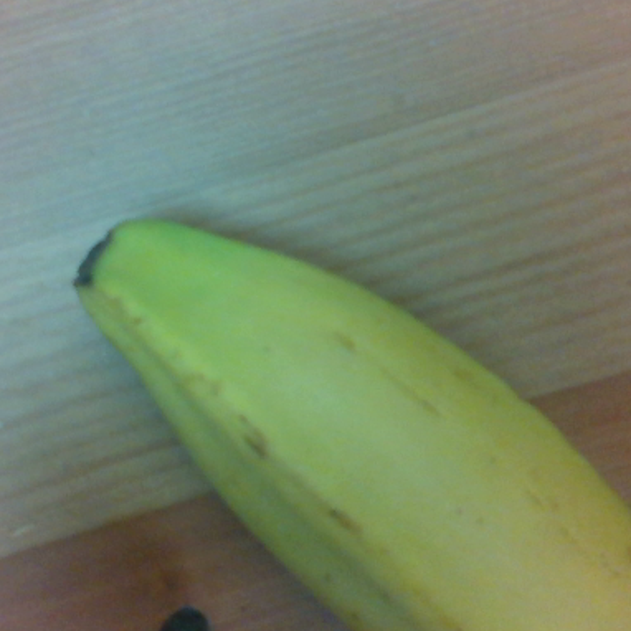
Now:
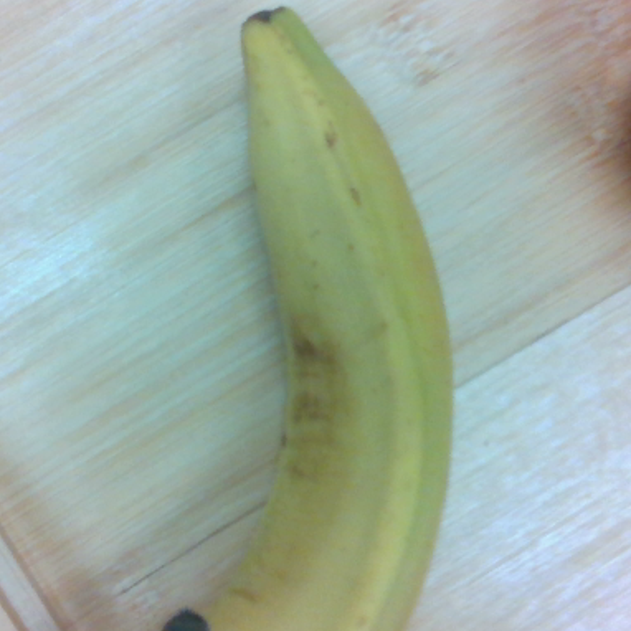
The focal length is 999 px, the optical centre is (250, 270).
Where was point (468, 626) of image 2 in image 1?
out of view
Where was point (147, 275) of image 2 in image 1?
out of view
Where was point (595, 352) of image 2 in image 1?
out of view
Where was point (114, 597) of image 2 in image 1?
out of view
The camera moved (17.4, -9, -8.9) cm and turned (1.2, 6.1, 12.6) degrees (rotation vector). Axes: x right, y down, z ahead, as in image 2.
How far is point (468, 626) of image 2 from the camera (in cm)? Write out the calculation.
Match in image 1: out of view, so can't triangulate
Estimated depth ≈ 25.0 cm
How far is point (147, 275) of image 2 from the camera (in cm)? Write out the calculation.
Match in image 1: out of view, so can't triangulate
Estimated depth ≈ 24.2 cm
